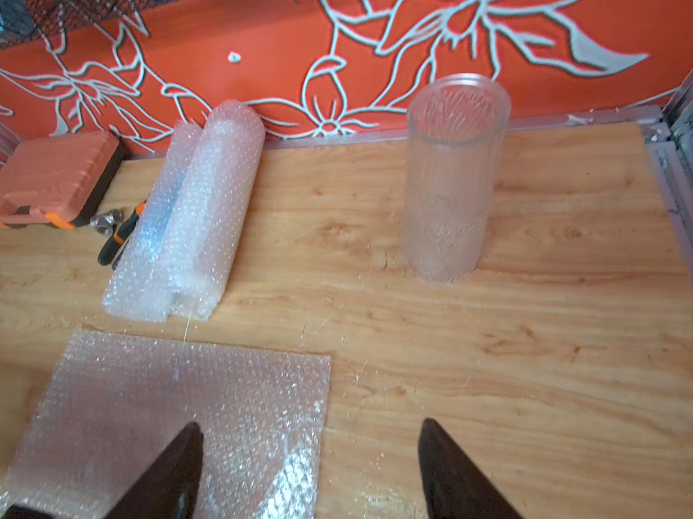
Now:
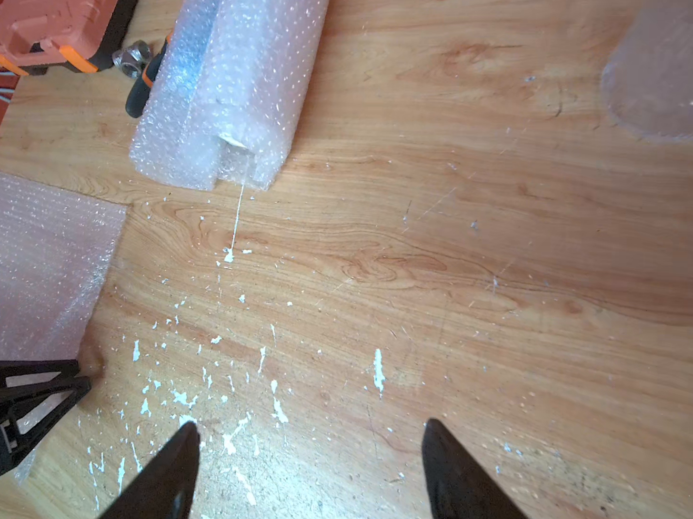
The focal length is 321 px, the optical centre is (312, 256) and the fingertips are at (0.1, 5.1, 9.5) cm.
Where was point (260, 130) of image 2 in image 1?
[200, 285]
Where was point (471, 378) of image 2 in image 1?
[346, 450]
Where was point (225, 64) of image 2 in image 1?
[178, 245]
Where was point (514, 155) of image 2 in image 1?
[363, 292]
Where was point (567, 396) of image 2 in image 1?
[401, 453]
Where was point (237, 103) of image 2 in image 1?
[185, 269]
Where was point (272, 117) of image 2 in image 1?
[209, 276]
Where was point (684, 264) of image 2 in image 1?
[453, 357]
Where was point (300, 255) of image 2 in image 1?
[230, 369]
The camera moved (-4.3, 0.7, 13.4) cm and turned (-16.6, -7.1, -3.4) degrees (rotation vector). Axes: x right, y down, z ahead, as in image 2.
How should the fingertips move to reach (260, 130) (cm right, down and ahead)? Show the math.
Match in image 1: (200, 285)
Lens distortion: small, but non-square pixels can throw off triangulation
Depth ≈ 25.9 cm
Right of the camera ≈ -4.2 cm
Down from the camera ≈ -9.5 cm
Offset = (right, down, depth) - fingertips = (-4.2, -9.5, 25.9) - (0.1, 5.1, 9.5) = (-4.3, -14.6, 16.4) cm
Would closing now pinch that exact spot? no
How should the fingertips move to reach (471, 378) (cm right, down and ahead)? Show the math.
Match in image 1: (346, 450)
Lens distortion: small
Corrected for the turn = (346, 450) rotated by (16.6, 7.1, 3.4) degrees = (373, 344)
Shift in x = 373 - 471 = -98 px
Pixels from centre = 373 - 312 = 61 px
Depth = (focal length · move right - pixels from centre · move ahead) / shift = (321 · (-4.3) - 61 · 13.4) / (-98) = (-1380.3 - 817.4) / (-98) = -2197.7 / (-98) = 22.4 cm
Right of the camera ≈ 11.2 cm
Down from the camera ≈ 8.0 cm
Offset = (right, down, depth) - fingertips = (11.2, 8.0, 22.4) - (0.1, 5.1, 9.5) = (11.1, 2.9, 12.9) cm
Would closing now pinch that exact spot? no
